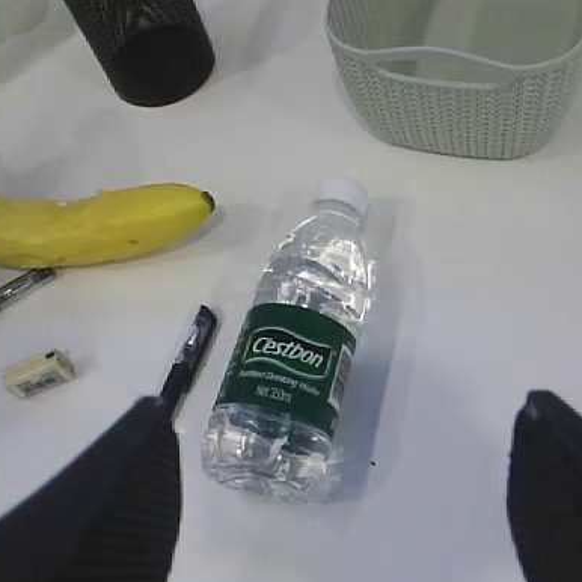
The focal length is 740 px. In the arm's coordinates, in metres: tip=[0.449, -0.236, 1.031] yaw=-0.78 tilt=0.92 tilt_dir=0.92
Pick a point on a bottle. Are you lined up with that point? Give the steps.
Bottle: at (269, 442)
Going straight down, the gripper lands at: (421, 567)
Error right in the picture ~ -0.063 m
Error up in the picture ~ 0.050 m
Picture right, in the arm's axes = (cos(yaw), sin(yaw)) = (cos(-0.78), sin(-0.78)) = (0.711, -0.703)
Picture up, in the arm's axes = (-sin(yaw), cos(yaw)) = (0.703, 0.711)
Move = error right * picture right + error up * picture up = -0.063 * (0.711, -0.703) + 0.050 * (0.703, 0.711) = (-0.010, 0.080) m
New position = tip + move = (0.449, -0.236) + (-0.010, 0.080) = (0.439, -0.156) m
Distance to move = sqrt((-0.010)**2 + 0.080**2) = 0.081 m
Lined up (within 0.02 m)? 0.081 >= 0.02, so no
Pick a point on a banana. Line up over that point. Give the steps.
Banana: at (118, 223)
Going straight down, the gripper lands at: (421, 567)
Error right in the picture ~ -0.169 m
Error up in the picture ~ 0.195 m
Picture right, in the arm's axes = (cos(yaw), sin(yaw)) = (cos(-0.78), sin(-0.78)) = (0.711, -0.703)
Picture up, in the arm's axes = (-sin(yaw), cos(yaw)) = (0.703, 0.711)
Move = error right * picture right + error up * picture up = -0.169 * (0.711, -0.703) + 0.195 * (0.703, 0.711) = (0.017, 0.257) m
New position = tip + move = (0.449, -0.236) + (0.017, 0.257) = (0.466, 0.021) m
Distance to move = sqrt(0.017**2 + 0.257**2) = 0.258 m
Lined up before the move (within 0.02 m)? 0.258 >= 0.02, so no
